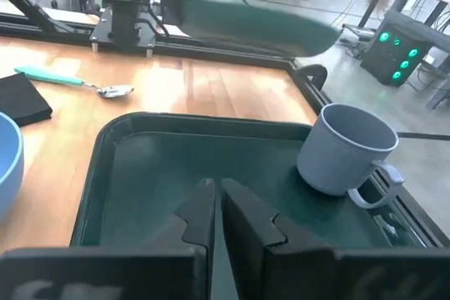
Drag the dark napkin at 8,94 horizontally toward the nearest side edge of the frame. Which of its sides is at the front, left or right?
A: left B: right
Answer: A
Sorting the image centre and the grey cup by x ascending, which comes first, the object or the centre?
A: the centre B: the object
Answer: A
